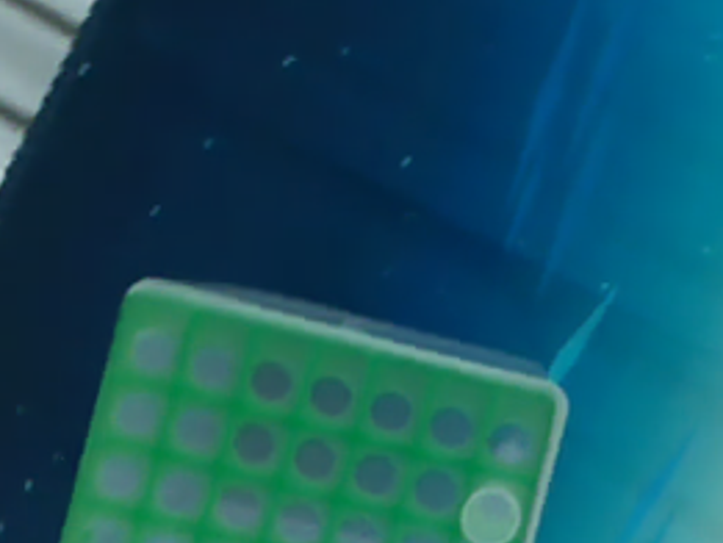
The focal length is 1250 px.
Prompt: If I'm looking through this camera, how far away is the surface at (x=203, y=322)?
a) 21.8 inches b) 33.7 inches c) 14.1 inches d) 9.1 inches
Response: c

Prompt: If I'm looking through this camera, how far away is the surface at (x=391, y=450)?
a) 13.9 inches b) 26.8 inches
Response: a

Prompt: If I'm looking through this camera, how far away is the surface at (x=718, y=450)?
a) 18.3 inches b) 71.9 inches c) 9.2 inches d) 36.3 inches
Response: a

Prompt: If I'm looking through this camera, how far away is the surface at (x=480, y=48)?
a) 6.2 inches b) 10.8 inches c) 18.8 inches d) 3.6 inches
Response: c

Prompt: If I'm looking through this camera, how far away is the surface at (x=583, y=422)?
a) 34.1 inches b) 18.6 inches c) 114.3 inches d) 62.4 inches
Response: b

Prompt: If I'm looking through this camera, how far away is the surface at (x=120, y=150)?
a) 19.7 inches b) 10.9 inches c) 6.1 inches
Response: a

